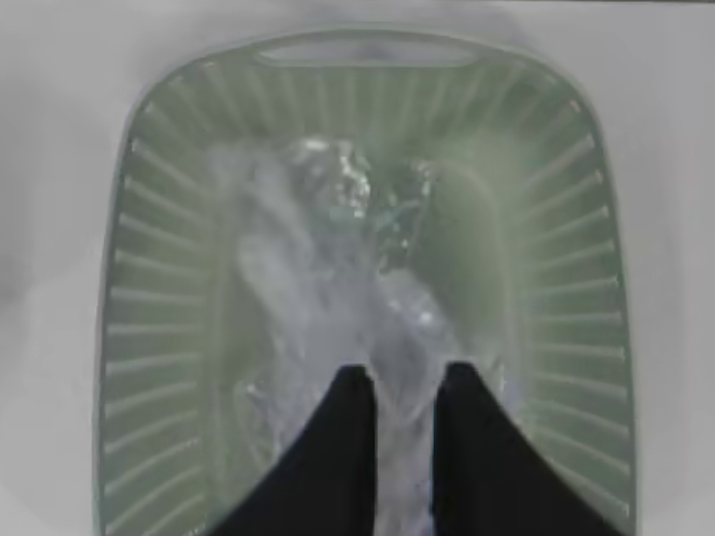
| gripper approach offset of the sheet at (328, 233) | 19 cm |
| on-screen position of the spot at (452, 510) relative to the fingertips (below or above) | below |
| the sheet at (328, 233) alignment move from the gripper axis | left: 3 cm / down: 6 cm |
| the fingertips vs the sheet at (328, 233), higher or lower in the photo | lower |
